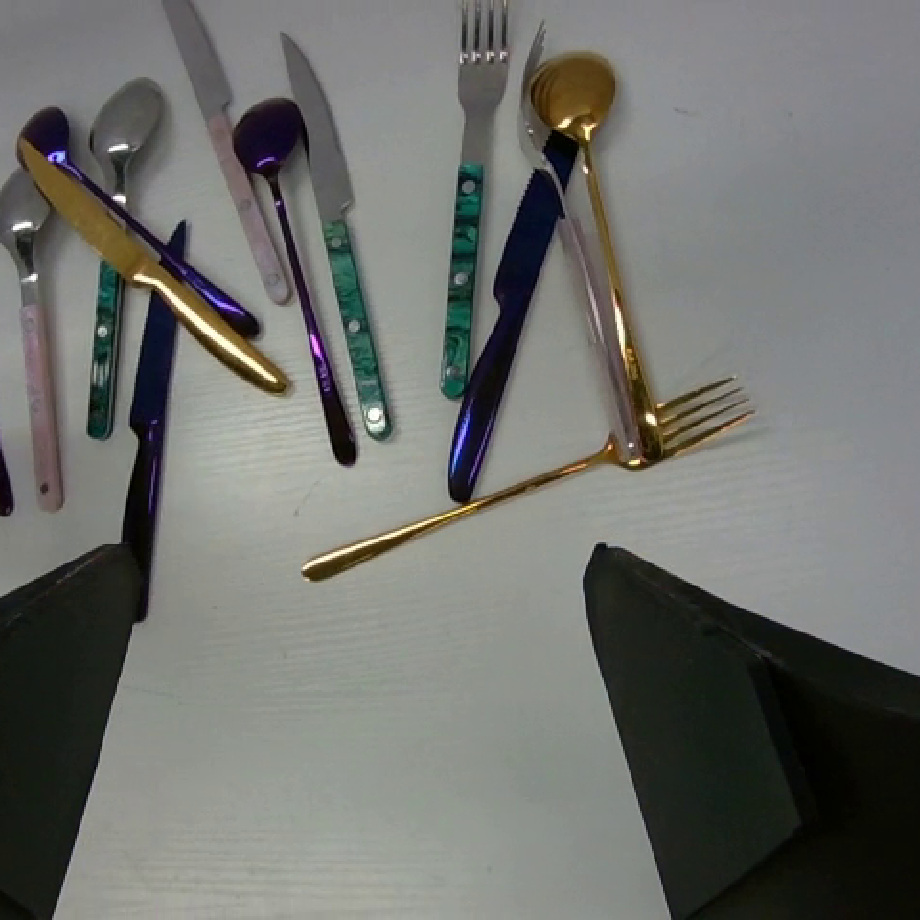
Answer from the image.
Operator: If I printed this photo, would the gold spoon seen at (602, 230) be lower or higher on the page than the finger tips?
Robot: Higher
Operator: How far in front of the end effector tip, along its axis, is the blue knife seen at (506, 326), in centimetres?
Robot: 19.8 cm
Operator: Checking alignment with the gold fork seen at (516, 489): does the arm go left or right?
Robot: Right
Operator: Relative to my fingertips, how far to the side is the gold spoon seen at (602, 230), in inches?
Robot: 4.5 in to the right
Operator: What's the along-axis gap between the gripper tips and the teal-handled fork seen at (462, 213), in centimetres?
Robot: 24.5 cm
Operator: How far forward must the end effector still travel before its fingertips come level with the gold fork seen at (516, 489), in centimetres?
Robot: 13.3 cm
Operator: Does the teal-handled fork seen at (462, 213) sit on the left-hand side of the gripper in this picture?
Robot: Nope
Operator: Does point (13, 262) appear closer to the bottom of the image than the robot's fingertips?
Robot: Nope
